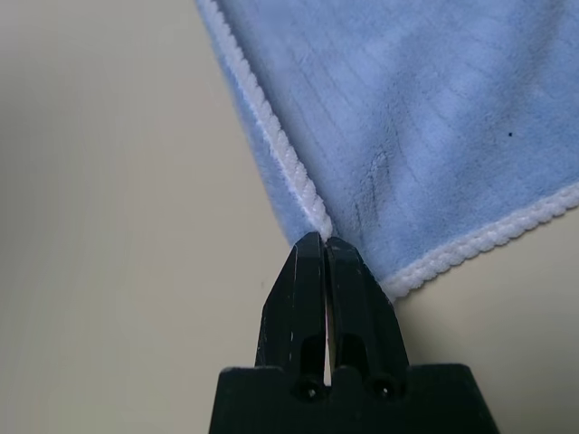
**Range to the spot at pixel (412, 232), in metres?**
0.140 m

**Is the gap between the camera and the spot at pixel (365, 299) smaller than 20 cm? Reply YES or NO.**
YES

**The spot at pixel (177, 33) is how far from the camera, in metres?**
0.234 m

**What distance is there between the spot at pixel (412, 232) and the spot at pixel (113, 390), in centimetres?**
14.9 cm

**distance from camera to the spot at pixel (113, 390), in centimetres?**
16.1 cm

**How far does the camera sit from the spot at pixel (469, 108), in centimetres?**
15.1 cm

